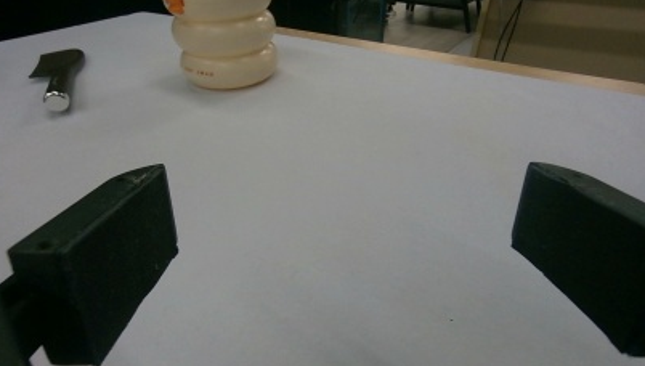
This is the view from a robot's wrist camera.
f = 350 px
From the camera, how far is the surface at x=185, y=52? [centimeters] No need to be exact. Depth: 35cm.
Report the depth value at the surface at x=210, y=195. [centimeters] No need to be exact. Looks like 22cm.
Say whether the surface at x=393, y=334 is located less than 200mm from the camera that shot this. yes
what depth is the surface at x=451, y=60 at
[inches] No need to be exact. 18in from the camera.
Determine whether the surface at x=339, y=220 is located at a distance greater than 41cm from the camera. no
